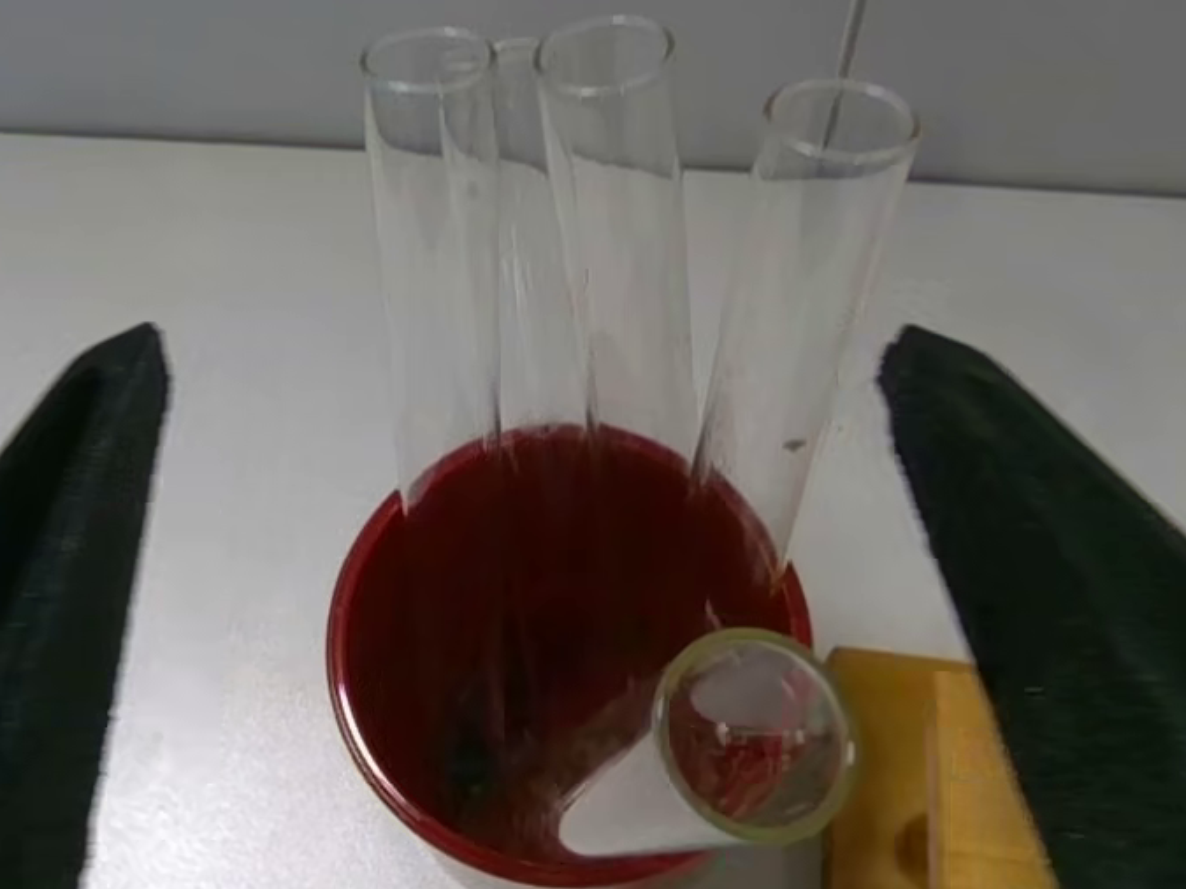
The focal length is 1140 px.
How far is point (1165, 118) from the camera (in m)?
0.314
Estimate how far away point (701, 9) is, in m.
0.313
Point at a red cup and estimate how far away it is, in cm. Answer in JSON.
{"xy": [564, 559], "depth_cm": 22.6}
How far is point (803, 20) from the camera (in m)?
0.309
